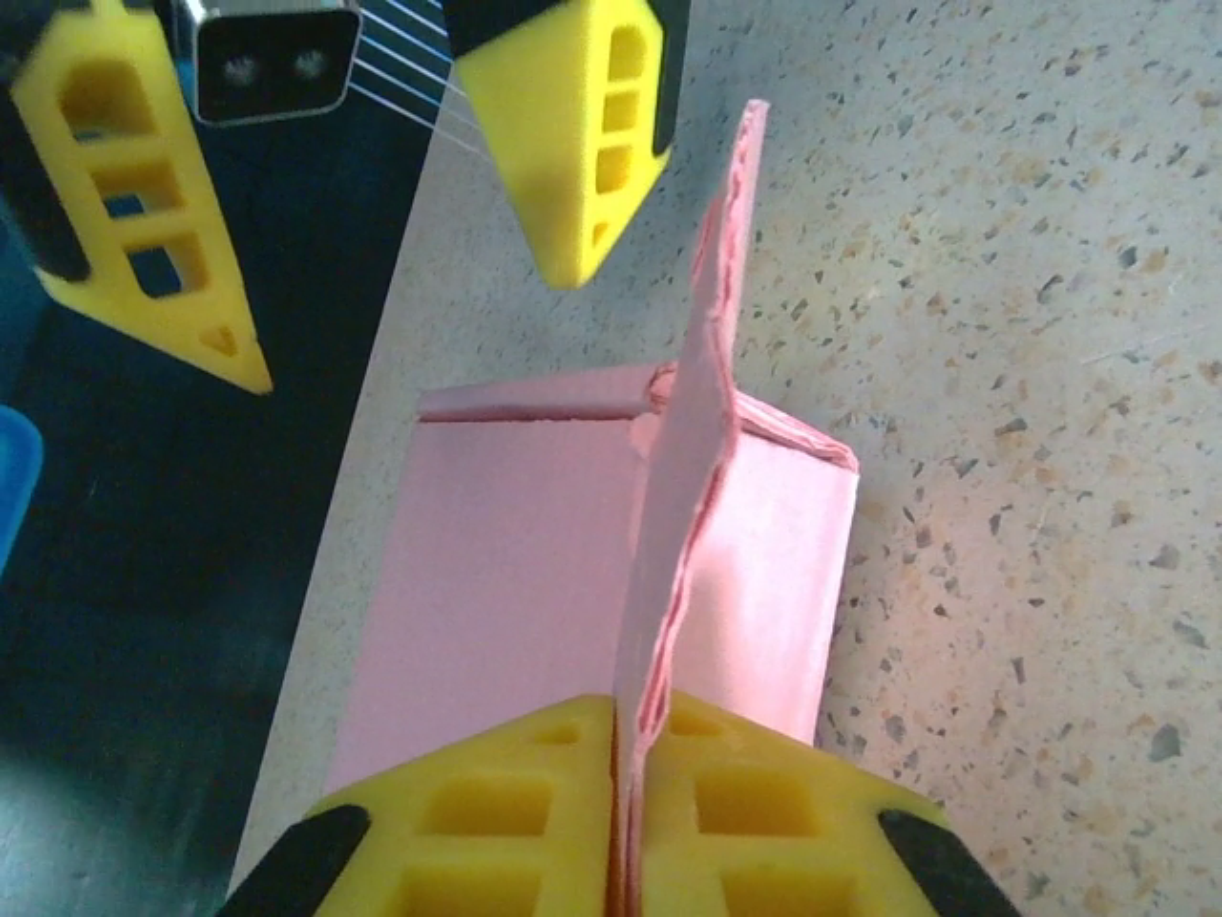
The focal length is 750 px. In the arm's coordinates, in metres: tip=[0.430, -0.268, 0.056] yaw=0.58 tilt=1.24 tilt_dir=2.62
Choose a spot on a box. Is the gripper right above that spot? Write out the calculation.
Box: pixel (506, 574)
Where the gripper would land: (852, 763)
Offset right in the picture ≈ -0.032 m
Offset up in the picture ≈ 0.030 m
Picture right, in the arm's axes = (cos(yaw), sin(yaw)) = (cos(0.58), sin(0.58)) = (0.836, 0.548)
Picture up, in the arm's axes = (-sin(yaw), cos(yaw)) = (-0.548, 0.836)
Move = offset right · picture right + offset up · picture up = -0.032 · (0.836, 0.548) + 0.030 · (-0.548, 0.836) = (-0.043, 0.008) m
Target = tip + move = (0.430, -0.268) + (-0.043, 0.008) = (0.387, -0.260) m
Distance to move = √((-0.043)² + 0.008²) = 0.044 m
Lined up (within 0.02 m)? 0.044 ≥ 0.02, so no
